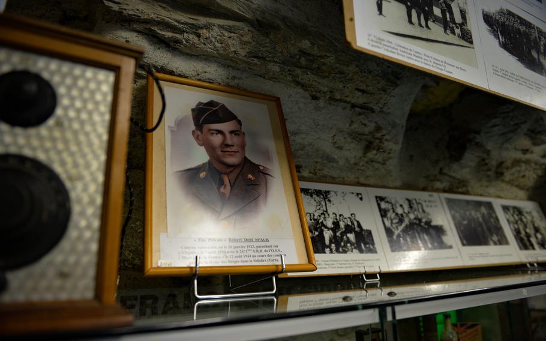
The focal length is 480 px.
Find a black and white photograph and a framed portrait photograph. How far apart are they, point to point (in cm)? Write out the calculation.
Black and white photograph: pixel (336, 222), depth ≈ 88.4 cm
Framed portrait photograph: pixel (220, 184), depth ≈ 72.5 cm
Offset across the image ≈ 21.2 cm
Depth offset = 88.4 - 72.5 = 15.9 cm
Total distance = sqrt(offset across the image^2 + depth offset^2) = sqrt(21.2^2 + 15.9^2) = 26.5 cm
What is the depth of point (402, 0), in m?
0.764
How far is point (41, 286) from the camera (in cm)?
45.1
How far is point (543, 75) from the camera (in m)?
0.954
